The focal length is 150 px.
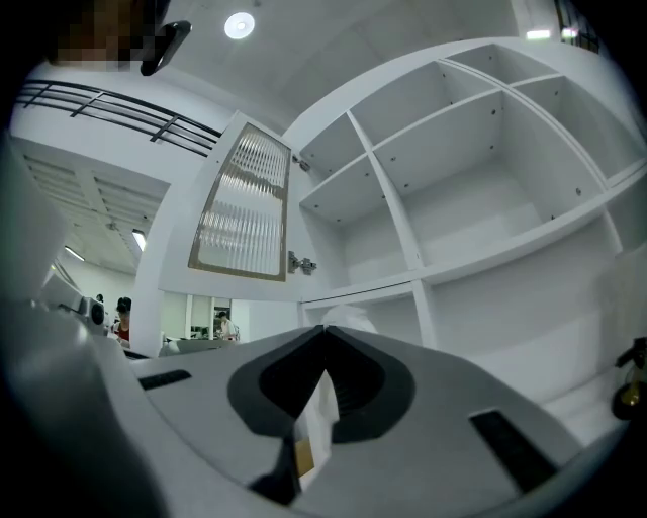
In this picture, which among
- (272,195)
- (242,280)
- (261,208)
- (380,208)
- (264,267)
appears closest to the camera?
(242,280)

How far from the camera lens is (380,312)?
47.3cm

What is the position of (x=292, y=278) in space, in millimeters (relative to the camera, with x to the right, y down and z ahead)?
(-84, 58, 386)

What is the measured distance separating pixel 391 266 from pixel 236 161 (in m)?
0.58

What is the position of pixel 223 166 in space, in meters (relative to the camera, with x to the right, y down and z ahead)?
(-0.269, -0.239, 0.328)

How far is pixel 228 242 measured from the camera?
0.29 m

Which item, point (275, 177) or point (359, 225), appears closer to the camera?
point (275, 177)

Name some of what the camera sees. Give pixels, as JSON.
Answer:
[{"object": "ribbed-glass door", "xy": [243, 218]}]

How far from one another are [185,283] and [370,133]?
799 millimetres

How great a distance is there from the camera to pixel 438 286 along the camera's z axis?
15.28 inches

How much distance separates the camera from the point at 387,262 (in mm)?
499

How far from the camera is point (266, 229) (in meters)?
0.38

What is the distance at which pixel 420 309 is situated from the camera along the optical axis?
206mm

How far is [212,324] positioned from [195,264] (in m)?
7.29

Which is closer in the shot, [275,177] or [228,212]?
[228,212]

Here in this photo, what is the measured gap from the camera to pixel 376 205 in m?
0.54

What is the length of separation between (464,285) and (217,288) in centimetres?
59.8

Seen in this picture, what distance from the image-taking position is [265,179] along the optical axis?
0.43 metres
